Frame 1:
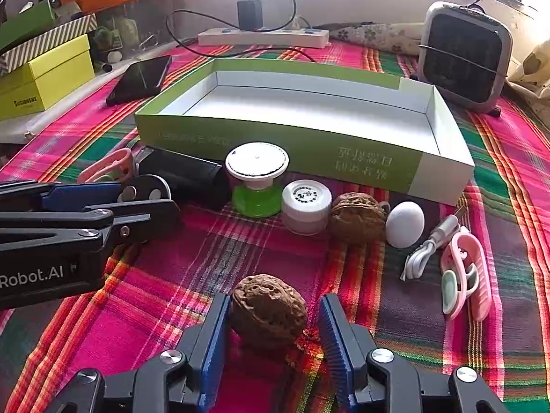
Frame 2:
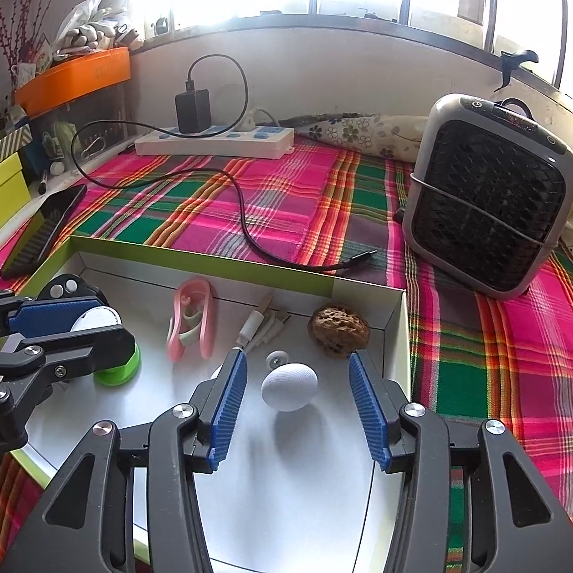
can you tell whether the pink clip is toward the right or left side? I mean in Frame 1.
right
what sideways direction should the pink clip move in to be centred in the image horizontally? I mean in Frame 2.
right
